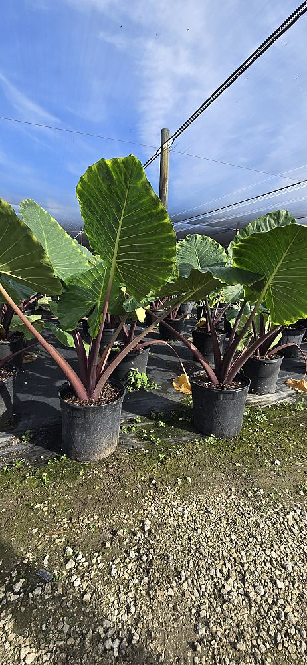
camera-nearest of the black plastic nursery pot at x=90, y=426 and the spot at pixel x=272, y=556	spot at pixel x=272, y=556
distance between the spot at pixel x=226, y=433 and the black plastic nursery pot at x=90, y=426 (m)	0.6
the spot at pixel x=226, y=433 or the spot at pixel x=277, y=532 nearer camera	spot at pixel x=277, y=532
the spot at pixel x=181, y=508 camera distance (m)	1.3
the spot at pixel x=277, y=532 → the spot at pixel x=181, y=508 length (m)	0.3
